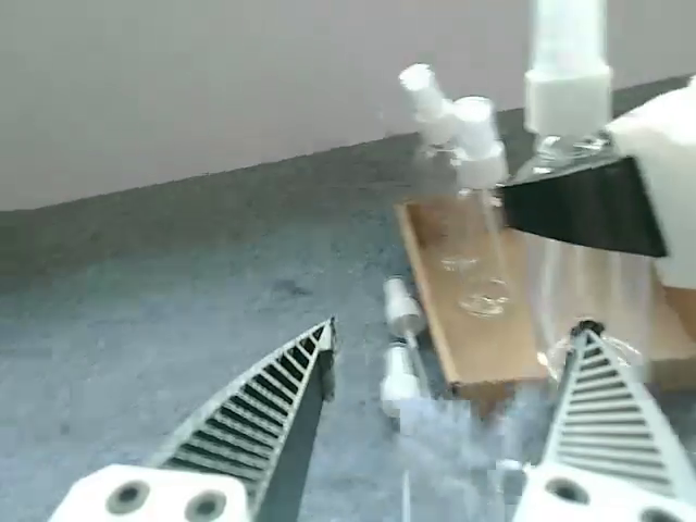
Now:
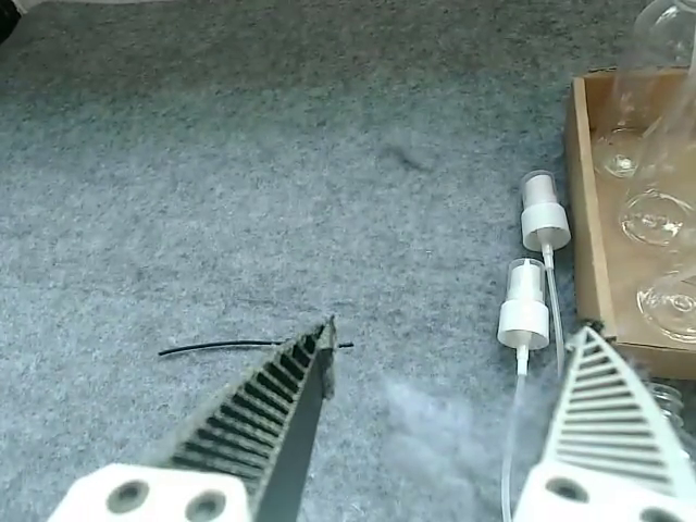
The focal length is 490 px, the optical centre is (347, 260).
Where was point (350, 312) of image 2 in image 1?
hidden
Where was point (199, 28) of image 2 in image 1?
[110, 217]
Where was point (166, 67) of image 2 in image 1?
[83, 252]
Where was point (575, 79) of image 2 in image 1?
[398, 207]
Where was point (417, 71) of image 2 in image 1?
[289, 221]
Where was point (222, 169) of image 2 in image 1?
[138, 325]
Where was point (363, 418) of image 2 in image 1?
hidden
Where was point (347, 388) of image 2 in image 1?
hidden
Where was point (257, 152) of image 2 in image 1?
[169, 306]
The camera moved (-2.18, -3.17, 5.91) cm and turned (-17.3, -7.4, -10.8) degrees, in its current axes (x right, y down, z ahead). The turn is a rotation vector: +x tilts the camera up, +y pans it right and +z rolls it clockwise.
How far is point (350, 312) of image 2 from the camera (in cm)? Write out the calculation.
Same point in image 1: hidden, so can't triangulate
Depth ≈ 26.7 cm
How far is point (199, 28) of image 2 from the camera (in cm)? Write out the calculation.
Same point in image 1: (110, 217)
Lens distortion: small
Without the rotation = (110, 217) rotated by (17.3, 7.4, 10.8) degrees = (194, 25)
Disparity in x = 194 - 199 = -5 px, too small to triangulate
Depth ≈ 42.2 cm
